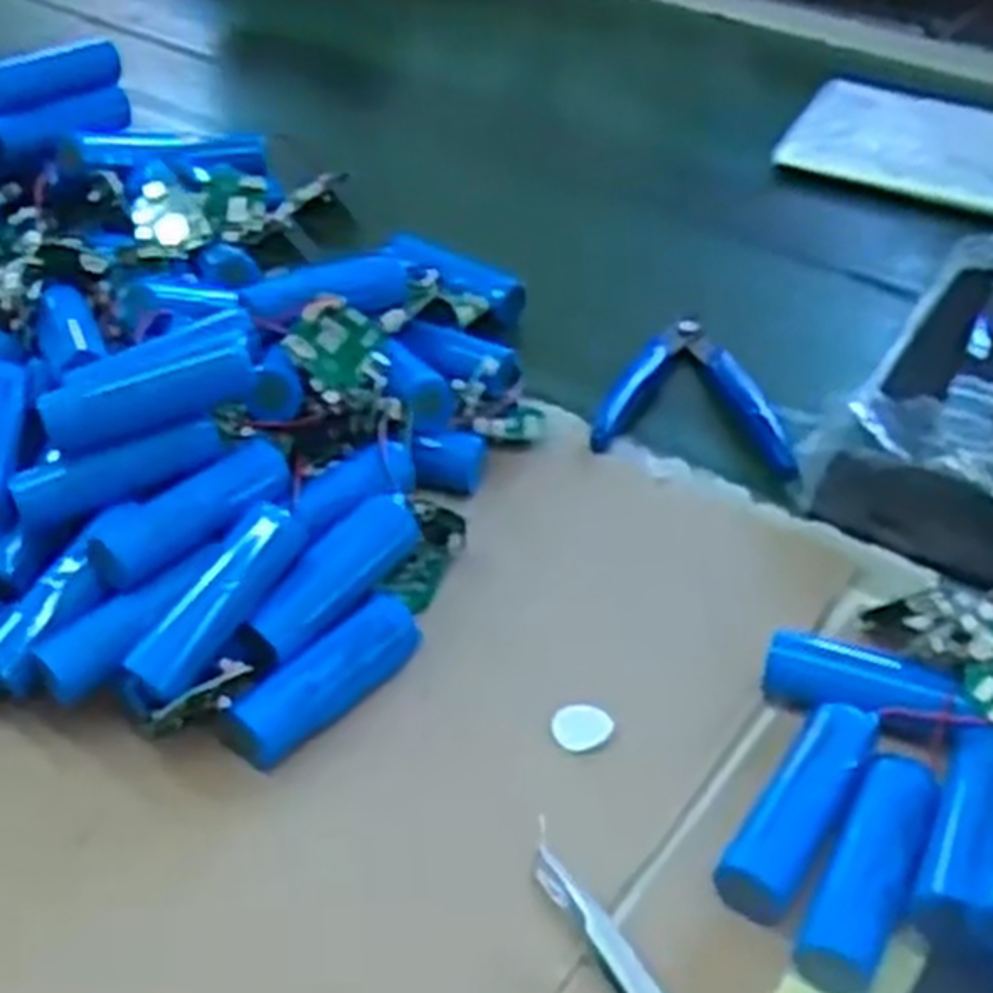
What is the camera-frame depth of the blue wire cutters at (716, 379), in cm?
57.0
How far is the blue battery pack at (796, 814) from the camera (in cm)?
39.8
